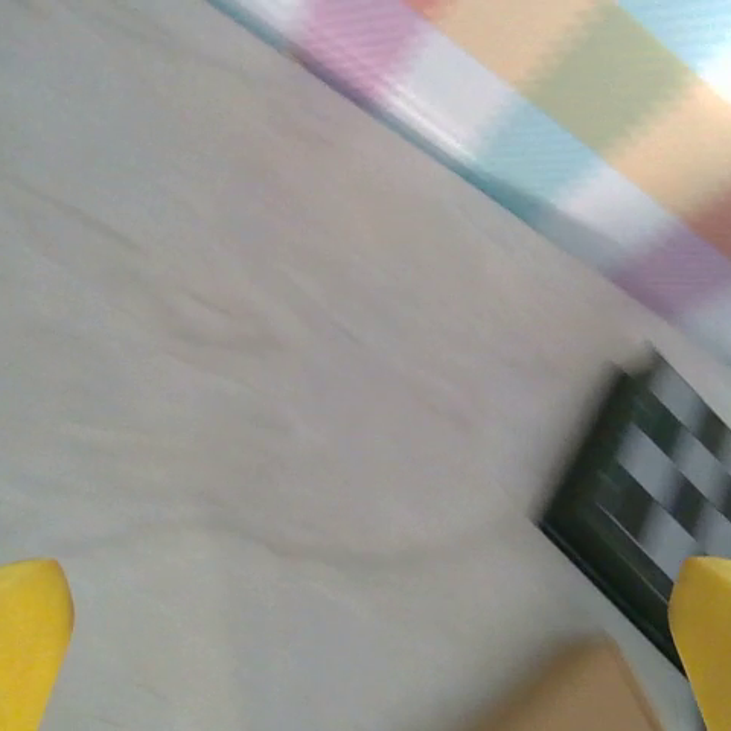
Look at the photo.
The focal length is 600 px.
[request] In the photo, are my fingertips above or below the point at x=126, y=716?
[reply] Above
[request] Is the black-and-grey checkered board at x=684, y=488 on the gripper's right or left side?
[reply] Right
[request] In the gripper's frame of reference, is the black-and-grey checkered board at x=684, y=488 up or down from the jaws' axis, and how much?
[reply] Down 19.3 cm
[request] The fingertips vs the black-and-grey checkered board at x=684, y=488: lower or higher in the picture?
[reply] Lower
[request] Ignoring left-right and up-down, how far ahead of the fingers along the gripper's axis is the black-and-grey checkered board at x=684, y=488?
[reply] Approximately 27.7 cm
